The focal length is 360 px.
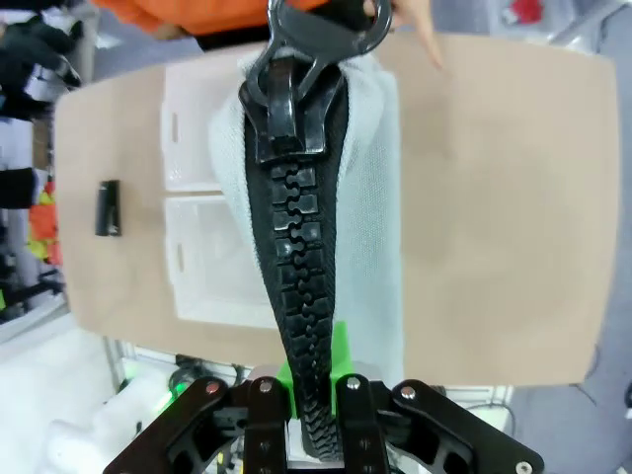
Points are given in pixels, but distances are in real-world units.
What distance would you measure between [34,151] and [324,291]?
92.92 inches

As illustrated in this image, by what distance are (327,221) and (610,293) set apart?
1.76 meters

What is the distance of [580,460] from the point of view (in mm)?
1403

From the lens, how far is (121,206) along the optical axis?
662 mm

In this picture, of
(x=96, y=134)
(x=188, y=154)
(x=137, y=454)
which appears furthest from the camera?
(x=96, y=134)

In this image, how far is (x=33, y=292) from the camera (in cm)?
171.3

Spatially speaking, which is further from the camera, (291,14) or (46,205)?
(46,205)

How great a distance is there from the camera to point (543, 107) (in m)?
0.46

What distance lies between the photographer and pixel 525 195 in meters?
0.50

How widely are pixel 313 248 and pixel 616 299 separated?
5.906 ft

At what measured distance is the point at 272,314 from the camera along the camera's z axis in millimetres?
593

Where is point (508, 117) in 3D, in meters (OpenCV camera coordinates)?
(0.291, -0.197, 0.481)

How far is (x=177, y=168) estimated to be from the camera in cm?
55.6

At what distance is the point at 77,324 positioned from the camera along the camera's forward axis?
77.6 centimetres

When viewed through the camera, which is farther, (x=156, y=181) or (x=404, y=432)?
(x=156, y=181)

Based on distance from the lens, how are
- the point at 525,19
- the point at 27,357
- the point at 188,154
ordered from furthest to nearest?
the point at 27,357 > the point at 525,19 > the point at 188,154

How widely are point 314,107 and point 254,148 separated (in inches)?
0.79

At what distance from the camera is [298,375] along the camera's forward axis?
0.11 meters

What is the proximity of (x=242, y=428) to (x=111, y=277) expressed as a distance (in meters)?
0.75

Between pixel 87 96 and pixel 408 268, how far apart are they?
2.477 ft

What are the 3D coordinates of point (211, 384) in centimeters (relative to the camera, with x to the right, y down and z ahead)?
(-3.5, 4.5, 10.4)

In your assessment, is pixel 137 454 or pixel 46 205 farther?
pixel 46 205

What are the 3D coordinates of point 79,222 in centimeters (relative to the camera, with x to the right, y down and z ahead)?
(-55.6, -4.9, 69.7)
